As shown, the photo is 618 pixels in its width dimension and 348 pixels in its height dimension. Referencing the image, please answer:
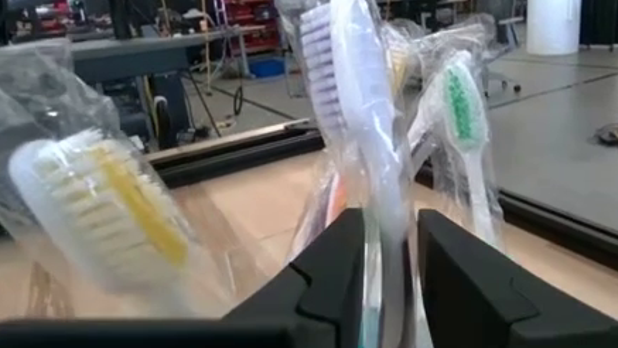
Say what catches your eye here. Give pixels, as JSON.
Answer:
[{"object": "wrapped toothbrush", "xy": [358, 77]}]

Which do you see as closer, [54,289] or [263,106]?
[54,289]

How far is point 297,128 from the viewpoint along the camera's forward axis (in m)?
0.67

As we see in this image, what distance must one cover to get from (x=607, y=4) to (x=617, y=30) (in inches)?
13.67

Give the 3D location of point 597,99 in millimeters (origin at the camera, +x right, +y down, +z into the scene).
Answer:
(2611, -669, 3898)

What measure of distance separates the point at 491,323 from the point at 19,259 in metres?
0.47

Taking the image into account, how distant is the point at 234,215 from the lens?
466mm

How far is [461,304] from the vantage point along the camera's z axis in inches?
2.93

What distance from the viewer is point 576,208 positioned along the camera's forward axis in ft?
7.20

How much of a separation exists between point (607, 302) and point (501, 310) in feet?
0.90

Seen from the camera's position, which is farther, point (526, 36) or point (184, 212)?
point (526, 36)

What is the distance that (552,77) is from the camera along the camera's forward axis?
482.1 centimetres

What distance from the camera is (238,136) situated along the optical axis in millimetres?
748

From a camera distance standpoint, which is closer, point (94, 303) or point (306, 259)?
point (306, 259)

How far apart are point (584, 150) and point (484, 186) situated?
3213mm

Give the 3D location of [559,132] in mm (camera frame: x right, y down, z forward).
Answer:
(1860, -308, 3242)

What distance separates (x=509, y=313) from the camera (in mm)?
59

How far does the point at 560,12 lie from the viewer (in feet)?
17.66
